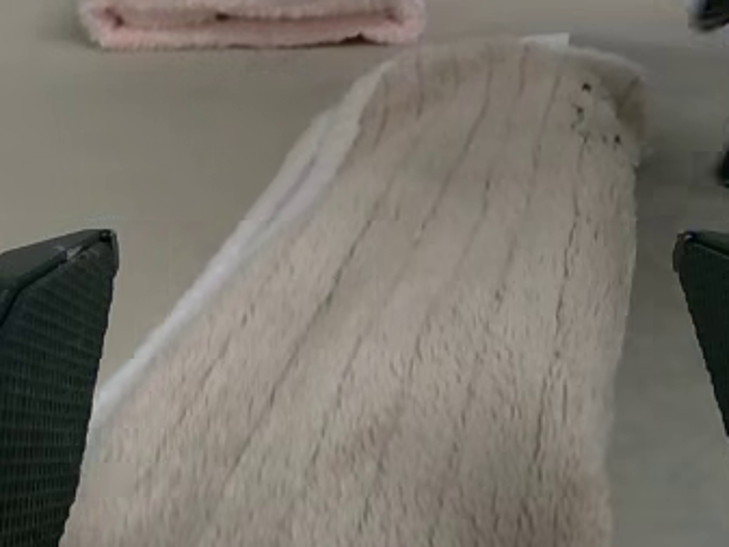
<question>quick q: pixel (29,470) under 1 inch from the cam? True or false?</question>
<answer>false</answer>
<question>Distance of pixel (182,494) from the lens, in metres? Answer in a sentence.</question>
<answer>Pixel (182,494) is at a depth of 0.152 metres.</answer>
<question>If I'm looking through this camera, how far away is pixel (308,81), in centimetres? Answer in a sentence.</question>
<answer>Measured from the camera, pixel (308,81) is 32.8 centimetres away.</answer>
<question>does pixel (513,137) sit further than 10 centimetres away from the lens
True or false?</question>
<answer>true</answer>
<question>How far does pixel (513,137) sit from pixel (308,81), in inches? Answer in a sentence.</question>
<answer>The real-world distance between pixel (308,81) and pixel (513,137) is approximately 4.2 inches.</answer>
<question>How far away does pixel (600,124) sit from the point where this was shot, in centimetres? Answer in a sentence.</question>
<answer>The z-distance from the camera to pixel (600,124) is 25.9 centimetres.</answer>
